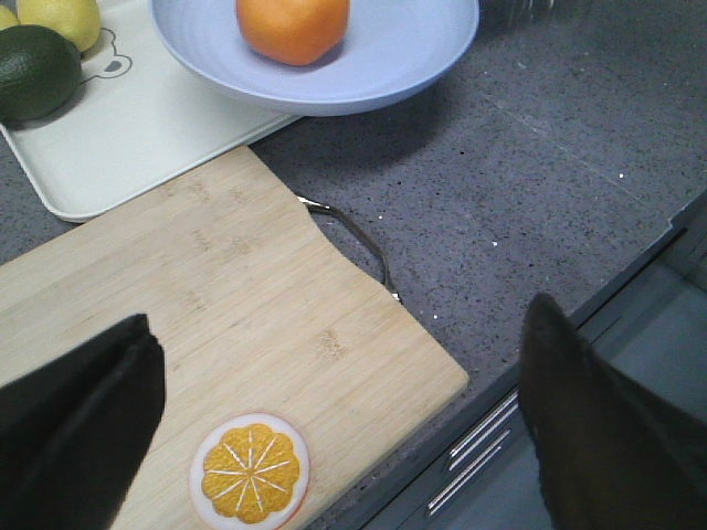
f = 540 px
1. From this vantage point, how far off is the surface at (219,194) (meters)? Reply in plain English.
Depth: 0.377 m.
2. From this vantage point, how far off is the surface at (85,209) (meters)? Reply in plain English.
I'd say 0.387 m.
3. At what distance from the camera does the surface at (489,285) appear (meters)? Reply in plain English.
Roughly 0.348 m from the viewpoint.
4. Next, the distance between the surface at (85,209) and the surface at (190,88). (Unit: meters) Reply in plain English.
About 0.145 m, straight-line.
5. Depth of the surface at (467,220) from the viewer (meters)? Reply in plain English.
Maybe 0.380 m.
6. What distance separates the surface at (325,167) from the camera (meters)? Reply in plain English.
It's about 0.414 m away.
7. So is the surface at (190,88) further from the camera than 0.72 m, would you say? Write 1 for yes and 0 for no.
0
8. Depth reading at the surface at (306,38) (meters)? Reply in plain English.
Depth: 0.379 m.
